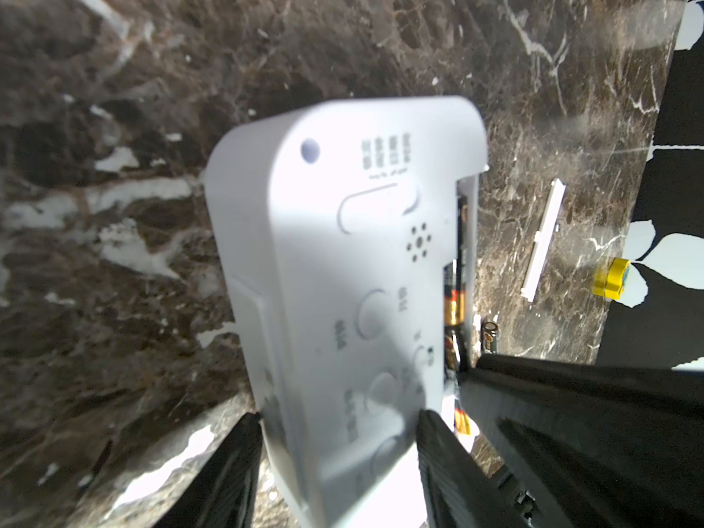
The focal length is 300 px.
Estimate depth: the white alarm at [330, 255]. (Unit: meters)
0.061 m
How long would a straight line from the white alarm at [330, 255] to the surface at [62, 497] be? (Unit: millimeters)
98 mm
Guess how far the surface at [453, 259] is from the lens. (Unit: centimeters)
9.5 cm
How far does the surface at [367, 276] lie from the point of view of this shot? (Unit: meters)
0.069 m
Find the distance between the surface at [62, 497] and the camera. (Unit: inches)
3.0 in
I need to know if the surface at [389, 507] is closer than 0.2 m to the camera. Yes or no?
yes
